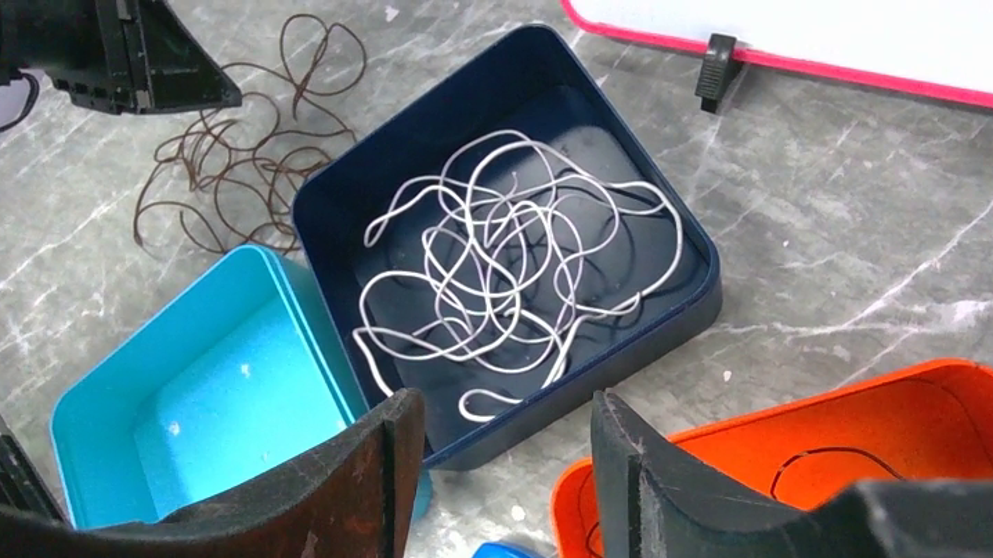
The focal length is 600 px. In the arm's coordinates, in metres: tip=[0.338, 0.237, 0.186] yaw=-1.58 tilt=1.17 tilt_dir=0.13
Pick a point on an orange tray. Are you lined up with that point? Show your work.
Orange tray: at (935, 416)
Spot straight below the gripper: (625, 456)
Offset right in the picture ≈ 0.141 m
Offset up in the picture ≈ 0.014 m
Picture right, in the arm's axes = (cos(yaw), sin(yaw)) = (cos(-1.58), sin(-1.58)) = (-0.009, -1.000)
Picture up, in the arm's axes = (-sin(yaw), cos(yaw)) = (1.000, -0.009)
Move = offset right × picture right + offset up × picture up = 0.141 × (-0.009, -1.000) + 0.014 × (1.000, -0.009) = (0.013, -0.141) m
Target = tip + move = (0.338, 0.237) + (0.013, -0.141) = (0.351, 0.096) m
Distance to move = √(0.013² + (-0.141)²) = 0.142 m
Lined up (within 0.02 m)? 0.142 ≥ 0.02, so no
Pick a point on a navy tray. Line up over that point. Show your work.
Navy tray: at (524, 89)
Spot straight below the gripper: (625, 456)
Offset right in the picture ≈ -0.048 m
Offset up in the picture ≈ 0.219 m
Picture right, in the arm's axes = (cos(yaw), sin(yaw)) = (cos(-1.58), sin(-1.58)) = (-0.009, -1.000)
Picture up, in the arm's axes = (-sin(yaw), cos(yaw)) = (1.000, -0.009)
Move = offset right × picture right + offset up × picture up = -0.048 × (-0.009, -1.000) + 0.219 × (1.000, -0.009) = (0.219, 0.046) m
Target = tip + move = (0.338, 0.237) + (0.219, 0.046) = (0.557, 0.283) m
Distance to move = √(0.219² + 0.046²) = 0.224 m
Lined up before the move (within 0.02 m)? 0.224 ≥ 0.02, so no
